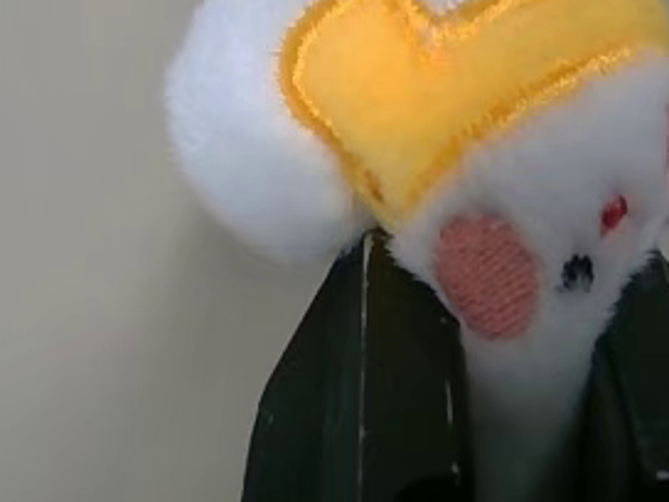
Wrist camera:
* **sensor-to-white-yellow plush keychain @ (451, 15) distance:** 0.072 m.
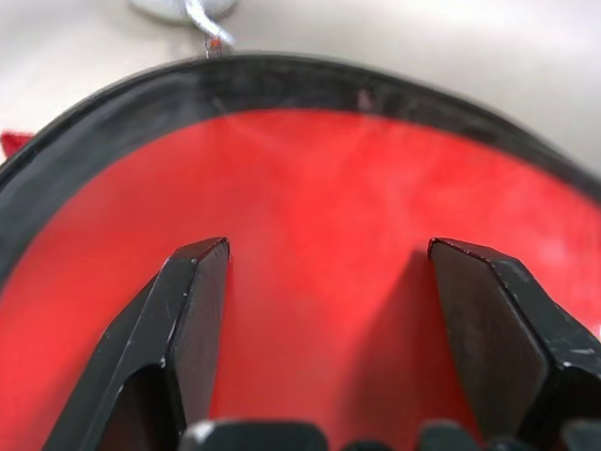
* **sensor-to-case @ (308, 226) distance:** 0.115 m.
